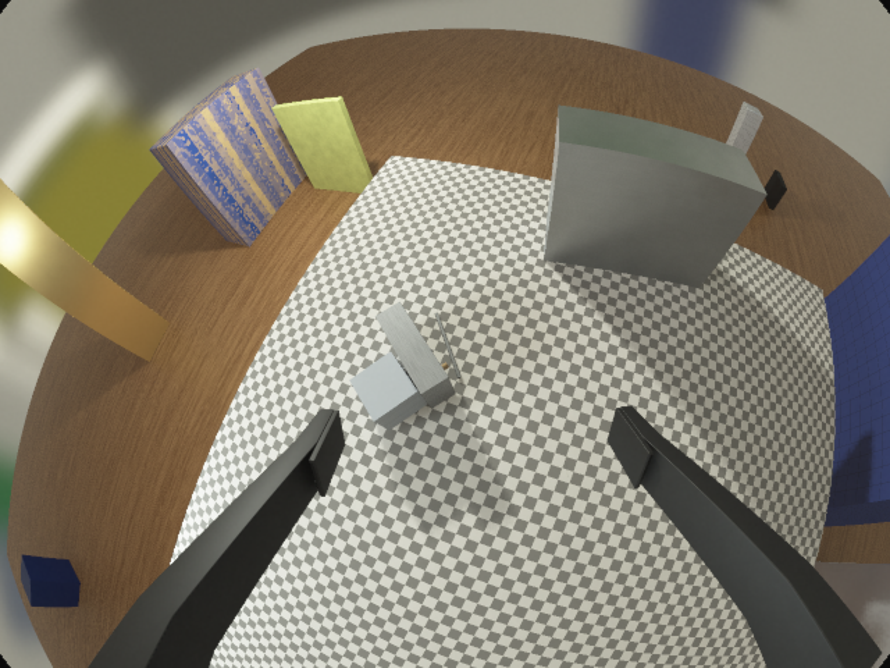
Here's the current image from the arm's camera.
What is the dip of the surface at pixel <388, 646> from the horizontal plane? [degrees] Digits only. 0
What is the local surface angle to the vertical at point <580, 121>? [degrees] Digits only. 90
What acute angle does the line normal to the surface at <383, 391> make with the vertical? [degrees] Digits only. 0
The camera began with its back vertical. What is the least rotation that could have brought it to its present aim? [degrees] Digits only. 63
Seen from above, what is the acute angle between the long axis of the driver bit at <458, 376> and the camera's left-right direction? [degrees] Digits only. 72
